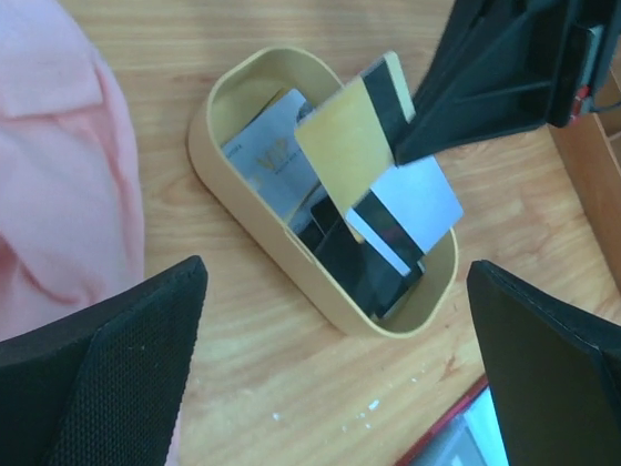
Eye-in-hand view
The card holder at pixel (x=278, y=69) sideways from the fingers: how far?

4.0 cm to the left.

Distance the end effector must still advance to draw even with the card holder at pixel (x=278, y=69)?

17.9 cm.

